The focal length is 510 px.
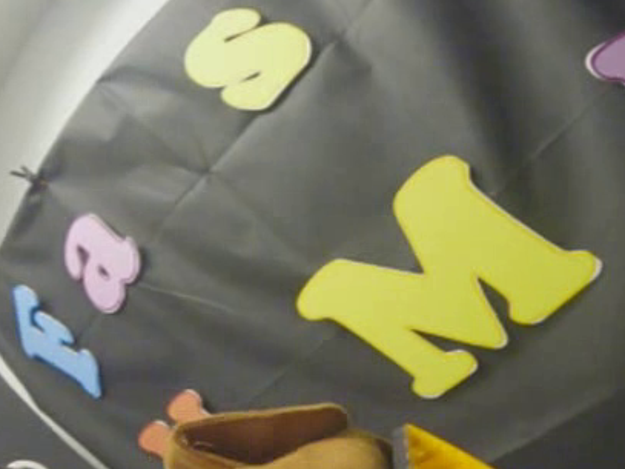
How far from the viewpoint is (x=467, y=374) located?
2.441 feet

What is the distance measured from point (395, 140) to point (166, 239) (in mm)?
546

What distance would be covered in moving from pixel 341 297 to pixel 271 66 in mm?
461

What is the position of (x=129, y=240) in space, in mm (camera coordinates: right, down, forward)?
(-414, 5, 1097)

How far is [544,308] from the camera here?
2.173ft

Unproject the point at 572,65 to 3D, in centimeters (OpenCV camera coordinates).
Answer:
(33.9, -27.3, 58.6)

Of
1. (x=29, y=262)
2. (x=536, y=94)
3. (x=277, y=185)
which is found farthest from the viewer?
(x=29, y=262)

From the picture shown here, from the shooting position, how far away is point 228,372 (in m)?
1.019

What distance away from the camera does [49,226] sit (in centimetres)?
127.6

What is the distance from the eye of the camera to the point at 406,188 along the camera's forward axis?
734 millimetres

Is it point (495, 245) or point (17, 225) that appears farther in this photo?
point (17, 225)

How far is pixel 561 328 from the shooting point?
0.658 meters

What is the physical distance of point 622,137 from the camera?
57.0cm

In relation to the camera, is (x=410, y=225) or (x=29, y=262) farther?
(x=29, y=262)

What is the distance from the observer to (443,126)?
69.0cm

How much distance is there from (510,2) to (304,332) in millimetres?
701

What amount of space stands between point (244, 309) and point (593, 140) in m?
0.688

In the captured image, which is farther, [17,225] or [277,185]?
[17,225]

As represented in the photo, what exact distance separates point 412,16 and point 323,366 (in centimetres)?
68.3

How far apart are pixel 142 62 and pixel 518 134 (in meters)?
0.791

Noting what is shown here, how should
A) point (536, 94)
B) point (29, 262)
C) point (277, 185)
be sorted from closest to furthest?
1. point (536, 94)
2. point (277, 185)
3. point (29, 262)

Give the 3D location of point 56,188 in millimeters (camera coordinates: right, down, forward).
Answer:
(-688, -162, 1235)

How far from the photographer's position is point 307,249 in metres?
0.851
